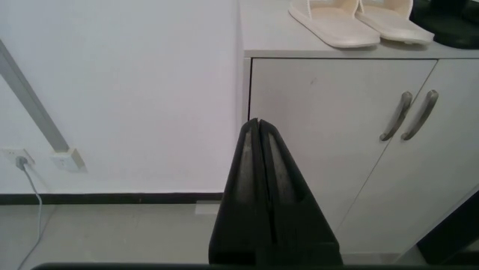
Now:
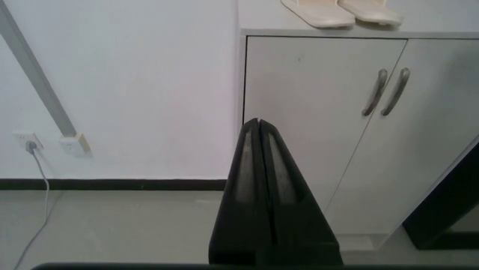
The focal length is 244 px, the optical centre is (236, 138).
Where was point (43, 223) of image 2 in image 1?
[36, 241]
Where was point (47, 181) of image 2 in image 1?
[39, 195]
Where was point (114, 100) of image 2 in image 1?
[108, 114]
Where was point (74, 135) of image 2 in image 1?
[66, 150]
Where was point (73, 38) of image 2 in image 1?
[62, 50]
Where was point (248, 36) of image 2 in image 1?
[253, 58]
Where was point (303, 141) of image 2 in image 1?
[314, 167]
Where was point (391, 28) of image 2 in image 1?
[419, 47]
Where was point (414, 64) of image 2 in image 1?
[443, 86]
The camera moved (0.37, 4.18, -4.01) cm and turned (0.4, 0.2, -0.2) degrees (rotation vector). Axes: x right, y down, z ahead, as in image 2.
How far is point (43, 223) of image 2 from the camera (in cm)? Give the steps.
In image 1: (36, 241)
Lens distortion: small
Without the rotation = (36, 241) rotated by (-0.4, -0.2, 0.2) degrees = (34, 243)
Parallax in y = 243 − 223 = 20 px
Pixels from centre = 243 − 138 = 105 px
Depth = (focal length × move down − pixels from centre × move ahead) / parallax = (244 × 4.18 − 105 × (-4.01)) / 20 = (1019.92 − (-421.05)) / 20 = 1440.97 / 20 = 72.0 cm
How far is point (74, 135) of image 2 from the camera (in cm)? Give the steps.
In image 1: (66, 150)
Lens distortion: small
Without the rotation = (66, 150) rotated by (-0.4, -0.2, 0.2) degrees = (65, 151)
Parallax in y = 151 − 135 = 16 px
Pixels from centre = 151 − 138 = 13 px
Depth = (focal length × move down − pixels from centre × move ahead) / parallax = (244 × 4.18 − 13 × (-4.01)) / 16 = (1019.92 − (-52.13)) / 16 = 1072.05 / 16 = 67.0 cm
